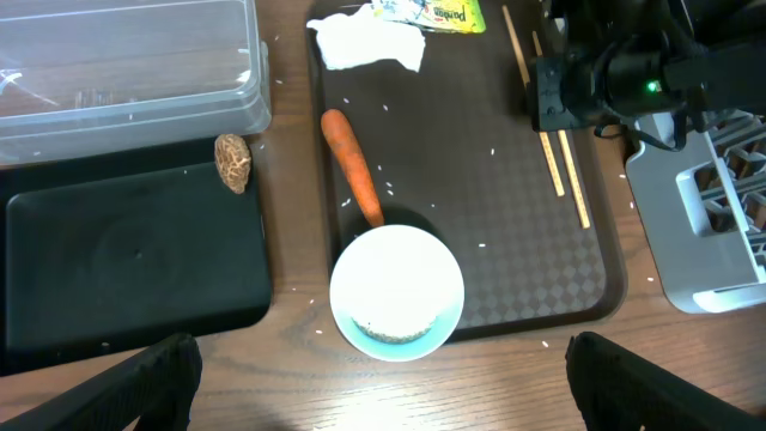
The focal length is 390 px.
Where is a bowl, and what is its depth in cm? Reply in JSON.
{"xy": [397, 258], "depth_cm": 37.6}
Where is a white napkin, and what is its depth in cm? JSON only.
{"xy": [360, 40], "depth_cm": 43.4}
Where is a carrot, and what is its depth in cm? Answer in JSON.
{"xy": [336, 127], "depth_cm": 39.9}
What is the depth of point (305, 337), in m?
0.38
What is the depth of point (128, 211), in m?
0.40
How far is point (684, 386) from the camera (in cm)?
6.7
